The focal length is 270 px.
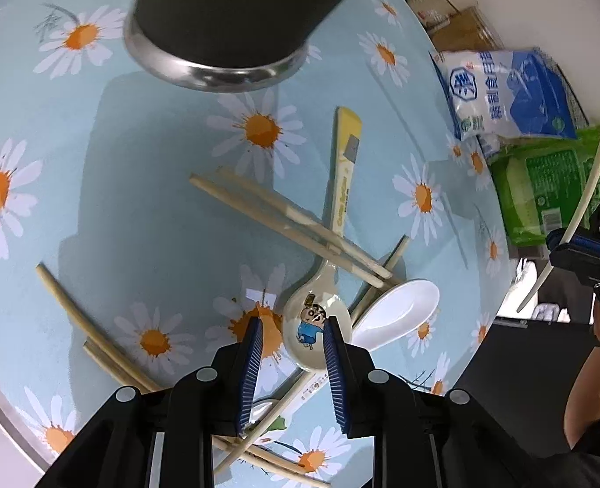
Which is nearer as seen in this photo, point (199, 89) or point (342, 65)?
point (199, 89)

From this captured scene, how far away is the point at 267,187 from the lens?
13.4cm

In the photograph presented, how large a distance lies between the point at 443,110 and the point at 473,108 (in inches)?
1.57

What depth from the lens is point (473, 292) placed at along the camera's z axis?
0.23 m

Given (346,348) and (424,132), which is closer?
(346,348)

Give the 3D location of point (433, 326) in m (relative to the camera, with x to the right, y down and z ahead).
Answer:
(0.110, 0.066, 0.197)

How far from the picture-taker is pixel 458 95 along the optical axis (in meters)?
0.22

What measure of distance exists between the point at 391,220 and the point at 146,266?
148 mm

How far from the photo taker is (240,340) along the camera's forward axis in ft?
0.41

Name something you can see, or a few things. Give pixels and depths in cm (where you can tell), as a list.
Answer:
- cup (224, 13)
- daisy tablecloth (119, 210): 9.9 cm
- white spoon (399, 309): 15.3 cm
- cartoon-printed spoon (312, 329): 13.9 cm

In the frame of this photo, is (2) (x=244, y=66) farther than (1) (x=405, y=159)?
No

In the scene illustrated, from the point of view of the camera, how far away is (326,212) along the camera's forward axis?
0.15 metres

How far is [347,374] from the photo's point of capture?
0.262ft

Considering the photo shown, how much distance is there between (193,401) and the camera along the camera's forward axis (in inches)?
2.42

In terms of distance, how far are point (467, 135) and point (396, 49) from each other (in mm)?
118

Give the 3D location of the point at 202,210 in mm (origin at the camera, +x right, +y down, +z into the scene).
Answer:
(-44, -15, 118)

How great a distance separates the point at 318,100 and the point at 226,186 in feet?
0.27

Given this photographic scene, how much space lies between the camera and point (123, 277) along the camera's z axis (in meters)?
0.10
